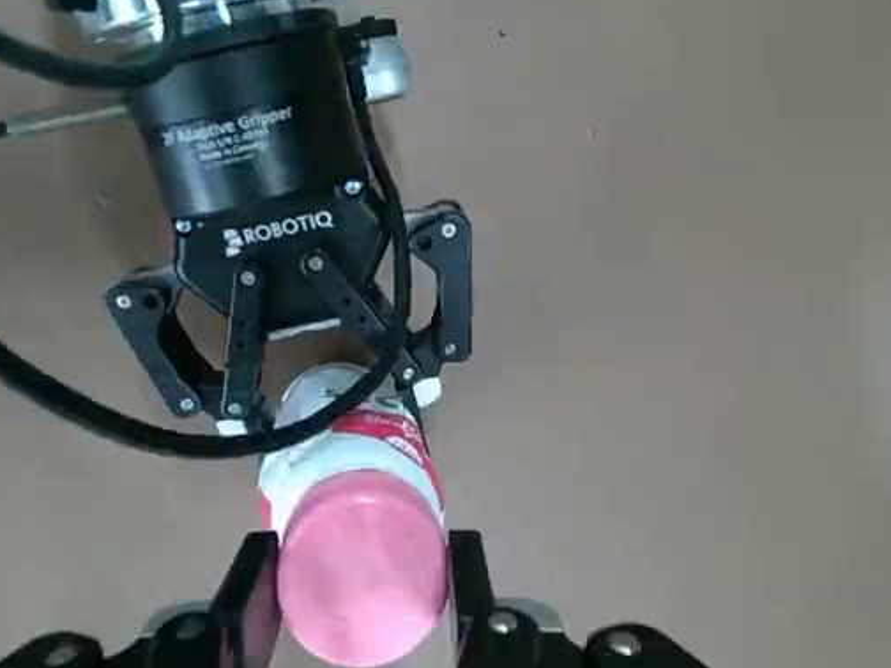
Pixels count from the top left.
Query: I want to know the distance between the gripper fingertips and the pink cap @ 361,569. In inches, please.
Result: 0.2in.
